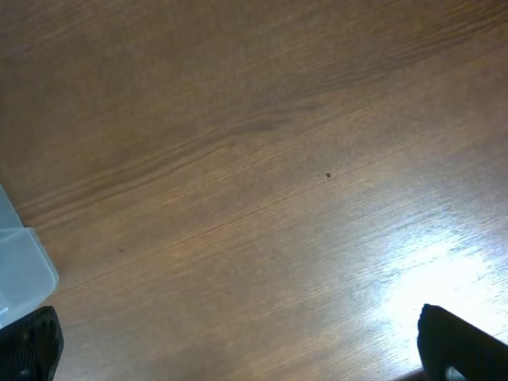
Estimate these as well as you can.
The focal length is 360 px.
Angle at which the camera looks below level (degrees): 86
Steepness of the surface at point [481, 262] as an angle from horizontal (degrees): 0
